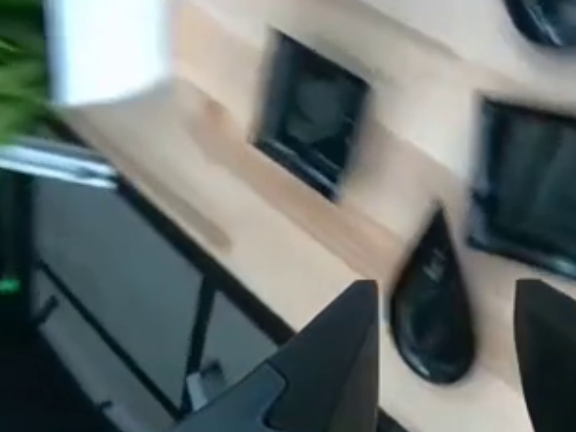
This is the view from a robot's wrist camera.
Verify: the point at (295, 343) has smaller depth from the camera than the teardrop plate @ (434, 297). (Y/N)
Y
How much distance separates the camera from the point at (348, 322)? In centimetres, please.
8.6 cm
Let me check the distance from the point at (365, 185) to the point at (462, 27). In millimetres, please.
90 mm
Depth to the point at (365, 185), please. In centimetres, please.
29.5 cm
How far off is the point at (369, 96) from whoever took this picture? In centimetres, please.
27.8 cm
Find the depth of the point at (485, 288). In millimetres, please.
258 mm
